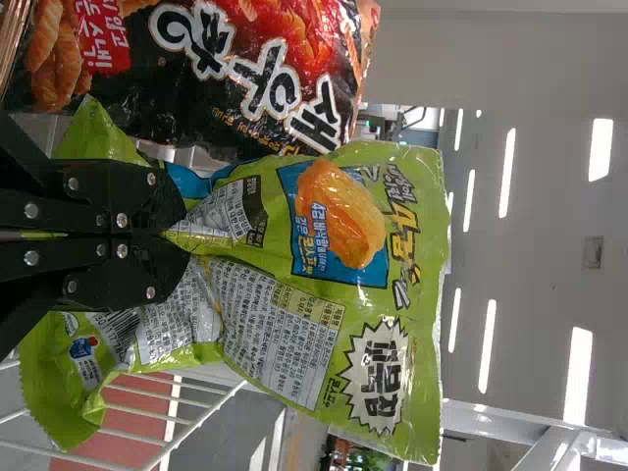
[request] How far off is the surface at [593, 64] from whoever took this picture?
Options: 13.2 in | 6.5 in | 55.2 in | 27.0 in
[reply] 55.2 in
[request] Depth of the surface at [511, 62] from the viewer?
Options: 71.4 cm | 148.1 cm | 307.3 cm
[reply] 148.1 cm
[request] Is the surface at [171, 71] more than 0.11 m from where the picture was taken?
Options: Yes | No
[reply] Yes
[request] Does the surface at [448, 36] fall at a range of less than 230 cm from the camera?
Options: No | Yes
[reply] Yes
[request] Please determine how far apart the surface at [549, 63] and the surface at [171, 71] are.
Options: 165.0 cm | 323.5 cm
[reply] 165.0 cm
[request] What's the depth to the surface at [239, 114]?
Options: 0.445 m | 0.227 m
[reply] 0.227 m
